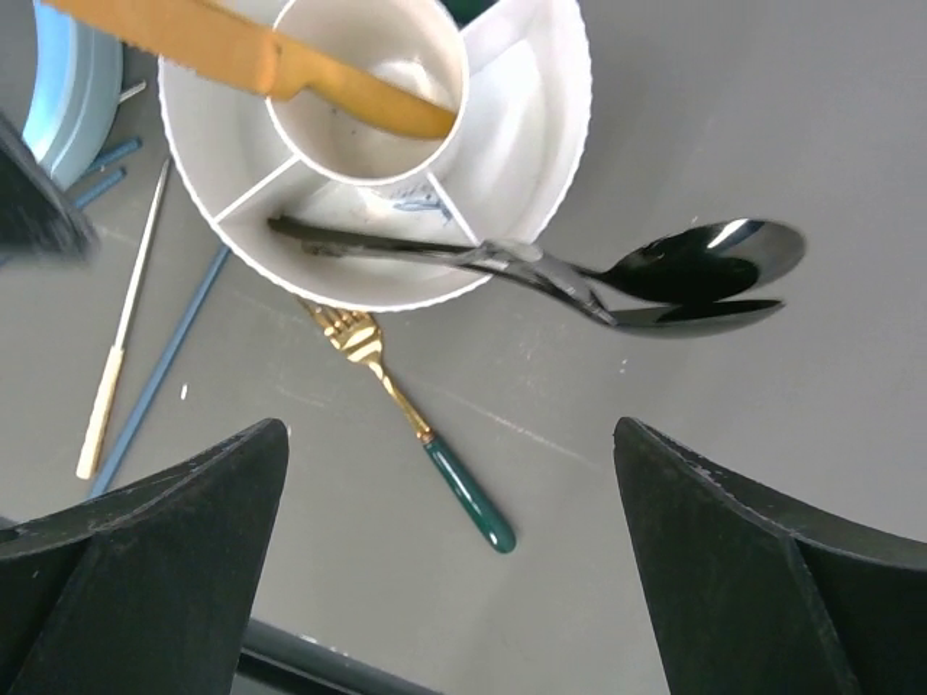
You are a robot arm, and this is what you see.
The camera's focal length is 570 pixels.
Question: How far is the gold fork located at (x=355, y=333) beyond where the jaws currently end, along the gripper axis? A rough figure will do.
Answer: About 0.12 meters along the axis.

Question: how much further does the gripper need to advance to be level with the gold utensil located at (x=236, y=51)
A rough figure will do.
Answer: 0.09 meters.

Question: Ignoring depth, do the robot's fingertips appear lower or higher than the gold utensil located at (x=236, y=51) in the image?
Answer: In the image, the robot's fingertips appear lower than the gold utensil located at (x=236, y=51).

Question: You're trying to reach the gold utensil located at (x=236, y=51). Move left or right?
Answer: Left for the gold utensil located at (x=236, y=51).

